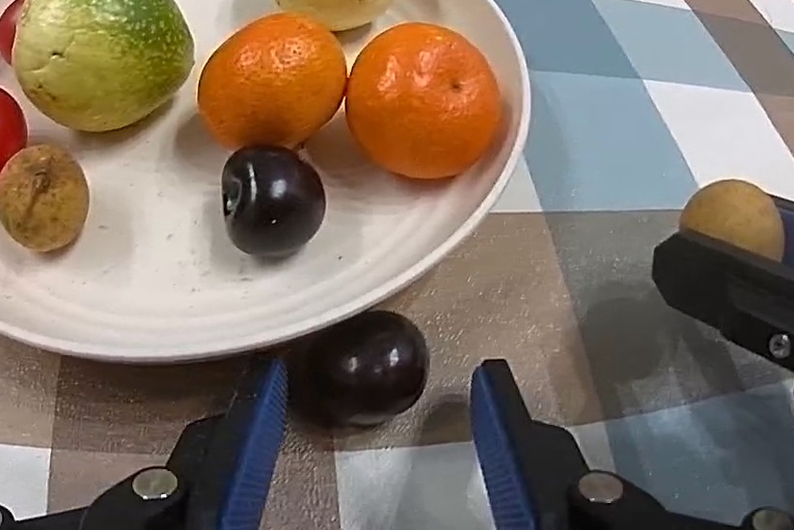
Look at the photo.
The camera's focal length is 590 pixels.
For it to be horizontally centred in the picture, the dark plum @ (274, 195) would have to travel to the right.
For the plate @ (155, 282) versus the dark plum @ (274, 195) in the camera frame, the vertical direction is down.
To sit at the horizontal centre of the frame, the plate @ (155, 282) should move right.
